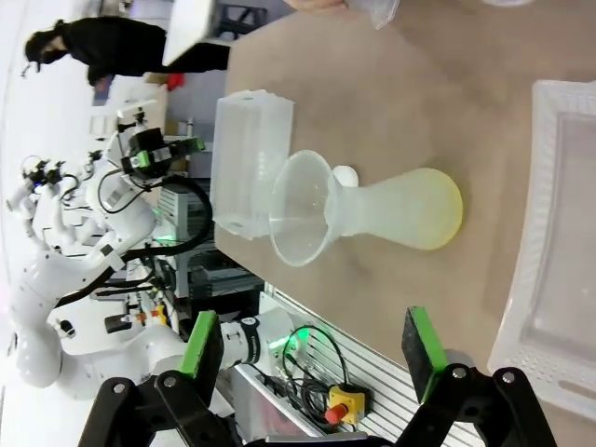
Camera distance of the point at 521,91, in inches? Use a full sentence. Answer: Looking through the camera, the point at 521,91 is about 11.9 in away.
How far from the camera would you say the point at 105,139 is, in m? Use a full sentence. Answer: The camera is separated from the point at 105,139 by 3.518 m.
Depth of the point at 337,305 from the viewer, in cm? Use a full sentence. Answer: The point at 337,305 has a depth from the camera of 56.8 cm.
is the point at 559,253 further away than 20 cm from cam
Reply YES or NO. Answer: YES
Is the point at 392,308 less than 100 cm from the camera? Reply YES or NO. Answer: YES
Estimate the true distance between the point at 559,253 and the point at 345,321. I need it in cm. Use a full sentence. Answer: Measured in 3D, the distance from the point at 559,253 to the point at 345,321 is 36.3 cm.
